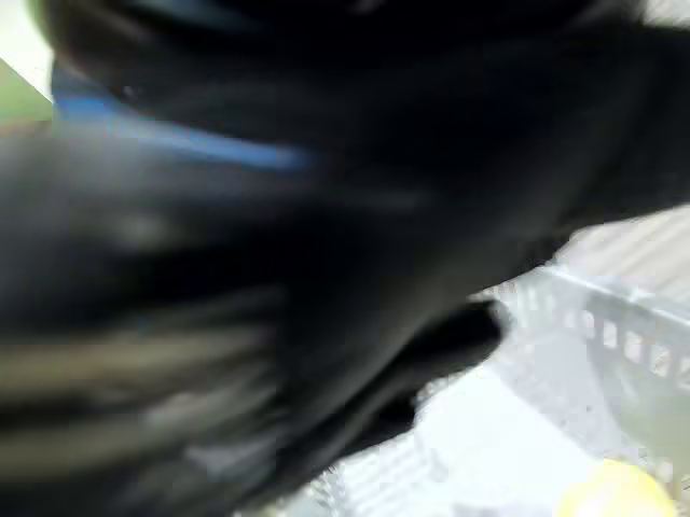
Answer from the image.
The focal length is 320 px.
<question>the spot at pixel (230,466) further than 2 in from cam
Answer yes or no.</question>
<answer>Yes.</answer>
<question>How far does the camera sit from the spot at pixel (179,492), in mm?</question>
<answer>64 mm.</answer>
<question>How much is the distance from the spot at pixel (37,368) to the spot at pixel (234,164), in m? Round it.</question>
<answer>0.04 m.</answer>
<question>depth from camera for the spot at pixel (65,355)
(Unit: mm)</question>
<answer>53 mm.</answer>
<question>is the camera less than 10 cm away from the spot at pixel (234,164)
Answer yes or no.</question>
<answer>Yes.</answer>
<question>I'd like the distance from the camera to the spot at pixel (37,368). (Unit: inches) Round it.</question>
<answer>2 in.</answer>
